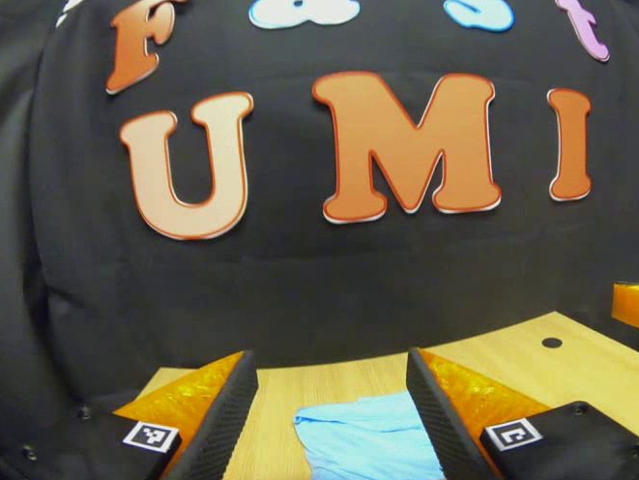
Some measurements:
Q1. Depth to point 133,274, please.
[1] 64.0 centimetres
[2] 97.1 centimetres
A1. [1]

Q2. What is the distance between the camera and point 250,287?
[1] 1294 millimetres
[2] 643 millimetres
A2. [2]

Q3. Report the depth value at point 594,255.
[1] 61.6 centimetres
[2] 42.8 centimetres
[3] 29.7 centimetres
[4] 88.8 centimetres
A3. [1]

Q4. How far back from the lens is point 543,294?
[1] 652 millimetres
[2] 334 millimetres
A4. [1]

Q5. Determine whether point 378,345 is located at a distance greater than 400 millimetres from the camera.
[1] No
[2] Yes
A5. [2]

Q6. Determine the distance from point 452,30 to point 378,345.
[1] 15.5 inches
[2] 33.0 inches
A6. [2]

